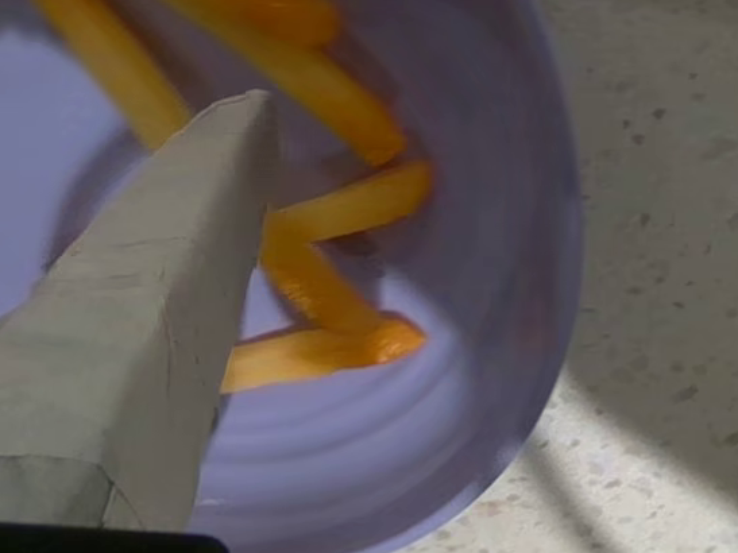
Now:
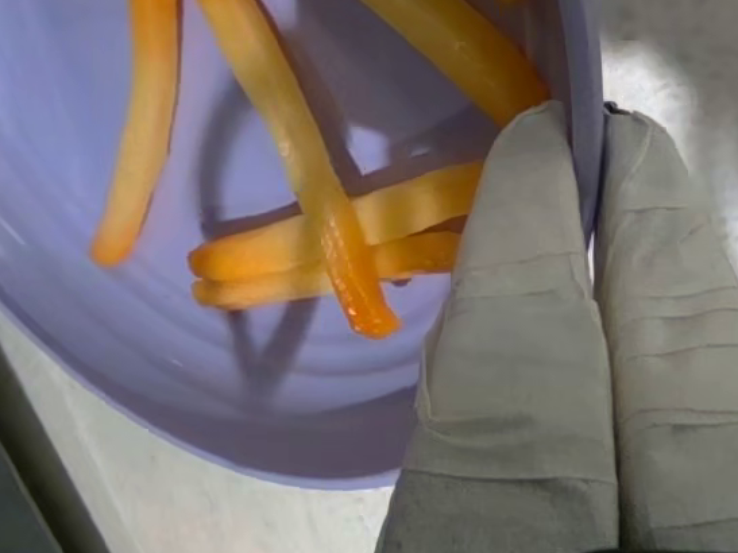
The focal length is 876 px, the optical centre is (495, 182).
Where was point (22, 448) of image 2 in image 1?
out of view
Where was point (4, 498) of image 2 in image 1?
out of view
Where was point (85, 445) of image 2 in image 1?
out of view
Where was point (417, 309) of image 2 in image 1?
out of view
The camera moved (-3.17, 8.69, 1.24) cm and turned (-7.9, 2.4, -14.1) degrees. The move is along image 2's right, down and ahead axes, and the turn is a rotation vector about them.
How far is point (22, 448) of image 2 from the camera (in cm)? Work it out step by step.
In image 1: out of view, so can't triangulate
Depth by eye ~ 36.9 cm
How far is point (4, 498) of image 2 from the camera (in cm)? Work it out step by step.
In image 1: out of view, so can't triangulate
Depth by eye ~ 35.6 cm
